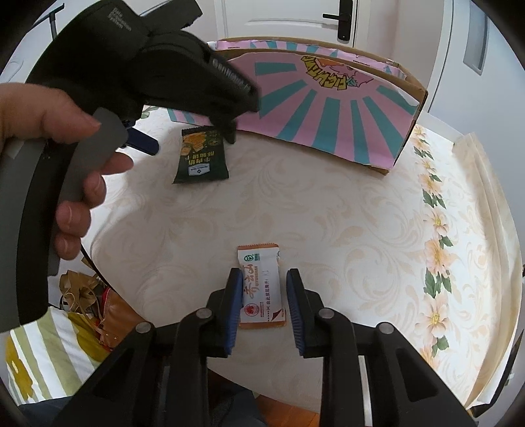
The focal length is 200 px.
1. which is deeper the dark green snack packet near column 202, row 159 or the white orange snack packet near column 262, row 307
The dark green snack packet
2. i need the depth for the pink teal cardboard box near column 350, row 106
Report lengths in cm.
14.1 cm
